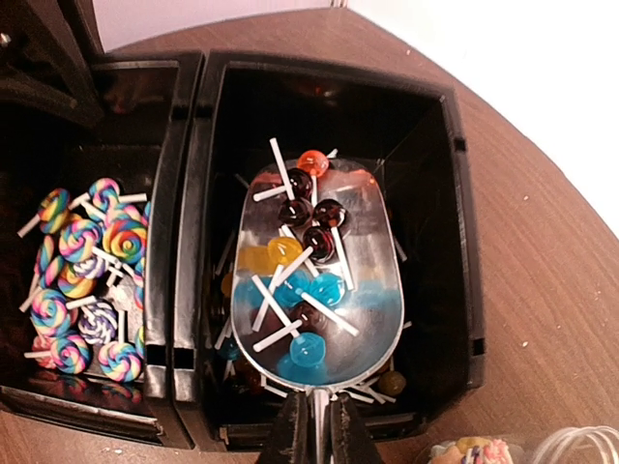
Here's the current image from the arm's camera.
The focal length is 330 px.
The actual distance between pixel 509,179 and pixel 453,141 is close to 25.8 cm.
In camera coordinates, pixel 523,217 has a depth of 30.7 cm.
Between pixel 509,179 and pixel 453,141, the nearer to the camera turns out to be pixel 453,141.
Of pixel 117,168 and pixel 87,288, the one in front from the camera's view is pixel 87,288.
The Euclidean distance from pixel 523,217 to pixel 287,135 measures 27.9 cm.
